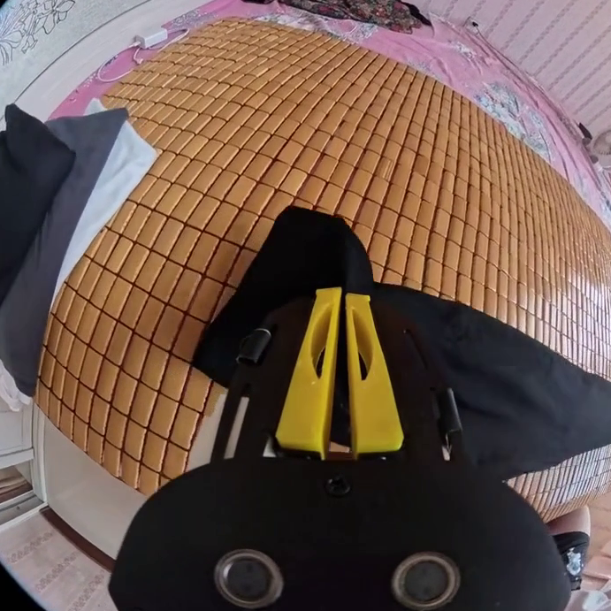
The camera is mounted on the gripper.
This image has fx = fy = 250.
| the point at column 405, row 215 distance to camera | 28.7 centimetres |
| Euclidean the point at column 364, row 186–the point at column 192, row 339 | 26.7 centimetres |
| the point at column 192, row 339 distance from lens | 23.4 centimetres |
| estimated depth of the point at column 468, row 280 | 27.7 centimetres |
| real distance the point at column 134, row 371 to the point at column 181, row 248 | 13.7 centimetres |
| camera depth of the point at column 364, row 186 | 28.8 centimetres |
